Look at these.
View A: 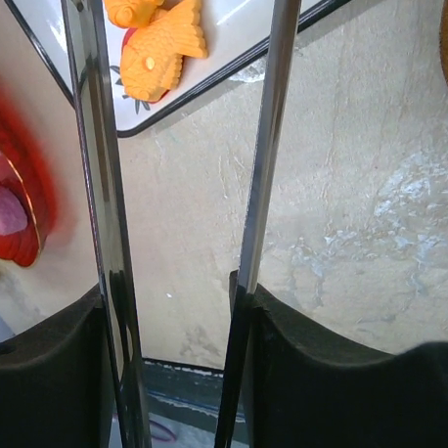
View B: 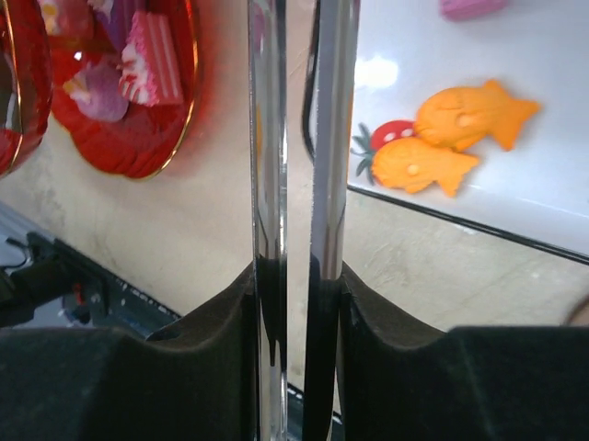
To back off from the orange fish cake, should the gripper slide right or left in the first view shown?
right
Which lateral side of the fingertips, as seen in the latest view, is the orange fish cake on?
right
